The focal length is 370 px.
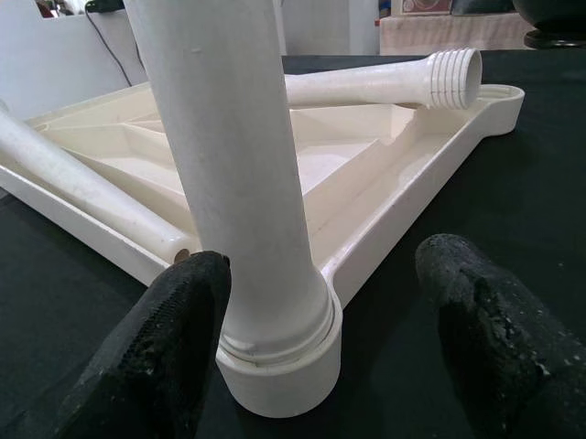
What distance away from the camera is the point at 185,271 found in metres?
0.08

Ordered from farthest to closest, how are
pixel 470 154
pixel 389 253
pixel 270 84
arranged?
pixel 470 154 > pixel 389 253 > pixel 270 84

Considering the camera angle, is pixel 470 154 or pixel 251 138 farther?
pixel 470 154

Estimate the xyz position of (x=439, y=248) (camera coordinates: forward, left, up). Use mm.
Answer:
(90, -35, -7)

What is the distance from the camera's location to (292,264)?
0.374 ft

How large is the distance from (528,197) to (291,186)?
0.634 ft

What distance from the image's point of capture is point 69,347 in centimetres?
17.3

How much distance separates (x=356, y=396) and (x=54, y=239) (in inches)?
8.83

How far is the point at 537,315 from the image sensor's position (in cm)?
6.3

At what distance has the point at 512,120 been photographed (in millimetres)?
300

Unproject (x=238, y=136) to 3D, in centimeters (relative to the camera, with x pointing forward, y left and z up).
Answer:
(9.2, 1.4, 2.1)

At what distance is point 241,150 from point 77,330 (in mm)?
146

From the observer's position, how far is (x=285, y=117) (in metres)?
0.10

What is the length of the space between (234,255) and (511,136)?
0.932ft

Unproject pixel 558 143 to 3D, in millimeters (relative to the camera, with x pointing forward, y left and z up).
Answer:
(286, -202, 59)

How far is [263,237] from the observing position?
105 mm

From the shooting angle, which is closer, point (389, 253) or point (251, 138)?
point (251, 138)

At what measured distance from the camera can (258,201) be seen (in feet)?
0.33

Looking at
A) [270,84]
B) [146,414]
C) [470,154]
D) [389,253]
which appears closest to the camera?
[146,414]

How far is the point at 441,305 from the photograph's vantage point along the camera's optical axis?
0.269 ft

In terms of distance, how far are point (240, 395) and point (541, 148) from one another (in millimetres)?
279

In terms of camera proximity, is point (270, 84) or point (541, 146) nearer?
point (270, 84)
